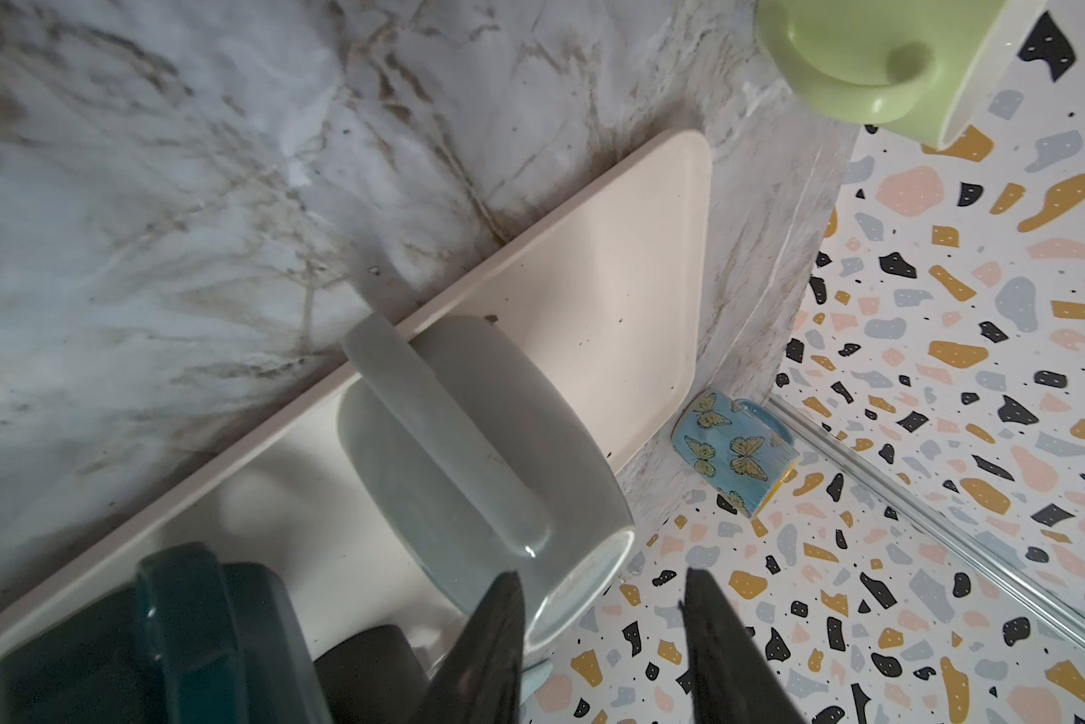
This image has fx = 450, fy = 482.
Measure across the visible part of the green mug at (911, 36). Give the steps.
Physical size ≈ 12.0 cm
Edge pixels: (756, 36), (1026, 36)
Size in the image = 1026 − 756 = 270 px
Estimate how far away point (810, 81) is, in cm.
18.2
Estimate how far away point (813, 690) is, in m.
0.70
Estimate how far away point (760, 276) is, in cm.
44.7
